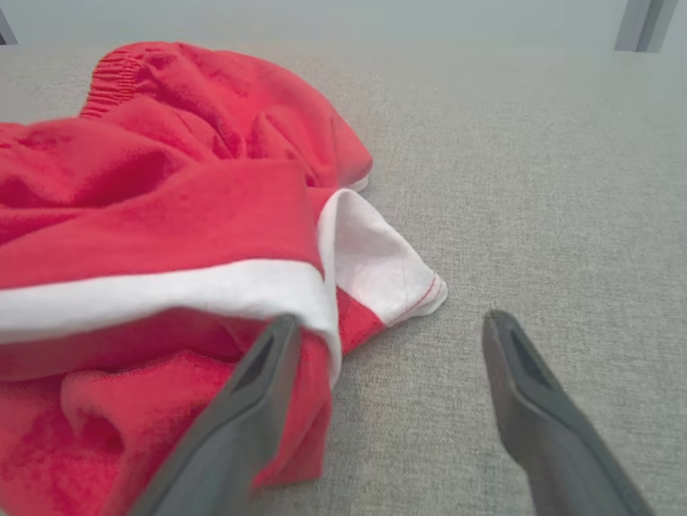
Operator: Determine whether point x=619, y=168 is positioned farther from the camera than the garment at x=113, y=221.
(A) No (B) Yes
Robot: B
Operator: So how far away from us is point x=187, y=254 in this picture?
(A) 4.2 in (B) 6.1 in
Robot: A
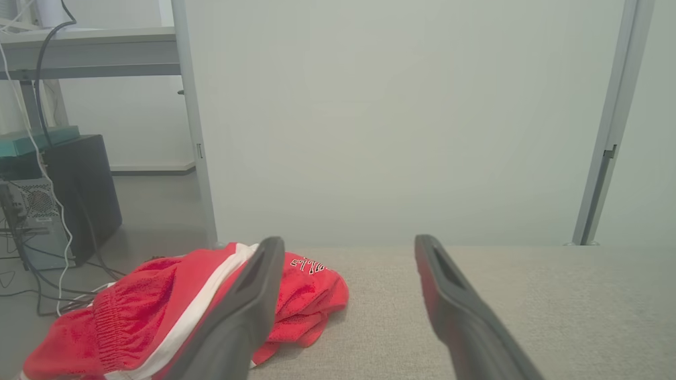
Operator: Determine whether the gathered elastic waistband at x=110, y=308 is positioned farther from the camera than point x=41, y=278.
(A) Yes (B) No
Robot: B
Operator: So how far away from us is point x=326, y=197 in this picture?
(A) 66.2 in (B) 32.5 in
Robot: B
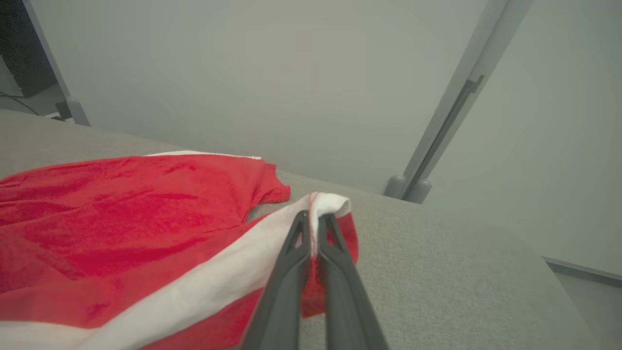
Operator: Determine whether the garment at x=121, y=219 is positioned farther from the camera than point x=465, y=265.
(A) Yes (B) No
Robot: B
Operator: So how far away from us is point x=427, y=255 in this picture?
(A) 10.6 in (B) 15.1 in
Robot: A
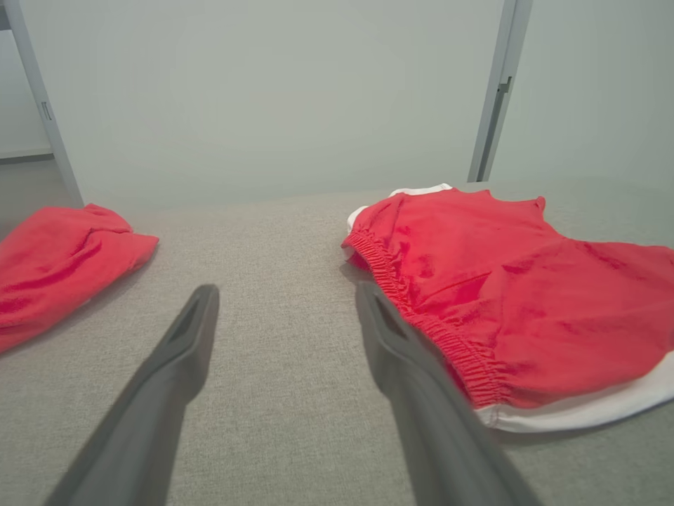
Operator: Determine whether point x=666, y=244 is positioned farther from the camera than point x=82, y=325.
(A) No (B) Yes
Robot: B
Operator: So how far away from us is the garment at x=5, y=288 in this picture?
(A) 14.8 in (B) 9.0 in
Robot: B
